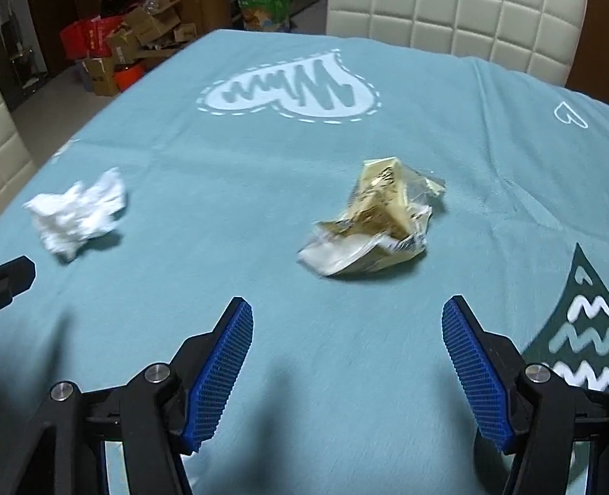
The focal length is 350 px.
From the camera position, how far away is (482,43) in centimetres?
41.0

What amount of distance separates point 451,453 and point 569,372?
0.077 metres

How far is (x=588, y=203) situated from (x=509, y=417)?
9.10 inches

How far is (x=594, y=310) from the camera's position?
0.499ft

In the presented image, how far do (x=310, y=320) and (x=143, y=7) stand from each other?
2311mm

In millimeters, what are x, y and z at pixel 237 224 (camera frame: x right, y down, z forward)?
(-40, -13, 208)

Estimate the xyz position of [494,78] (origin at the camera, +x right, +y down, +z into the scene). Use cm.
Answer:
(20.8, -18.6, 31.7)

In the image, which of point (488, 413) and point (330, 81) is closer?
point (488, 413)

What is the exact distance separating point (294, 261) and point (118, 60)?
239.9 cm

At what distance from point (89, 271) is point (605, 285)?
0.325 meters

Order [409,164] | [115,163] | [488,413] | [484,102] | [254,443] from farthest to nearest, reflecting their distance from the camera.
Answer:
[484,102] > [115,163] > [409,164] > [254,443] > [488,413]

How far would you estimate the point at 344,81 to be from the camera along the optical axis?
0.313 metres

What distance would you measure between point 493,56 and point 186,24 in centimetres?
207.6

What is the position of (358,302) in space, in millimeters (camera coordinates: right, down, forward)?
(27, 28, 173)

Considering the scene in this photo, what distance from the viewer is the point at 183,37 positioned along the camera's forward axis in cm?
181.7

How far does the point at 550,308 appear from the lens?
15.8cm

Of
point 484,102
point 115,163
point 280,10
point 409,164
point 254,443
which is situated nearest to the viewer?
point 254,443

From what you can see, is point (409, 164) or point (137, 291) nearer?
point (137, 291)

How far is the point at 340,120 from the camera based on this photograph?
26.9 cm

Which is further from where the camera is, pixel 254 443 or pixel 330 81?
pixel 330 81

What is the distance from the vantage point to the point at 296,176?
0.757 feet

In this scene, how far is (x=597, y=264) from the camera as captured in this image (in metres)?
0.170

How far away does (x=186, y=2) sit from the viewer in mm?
1700
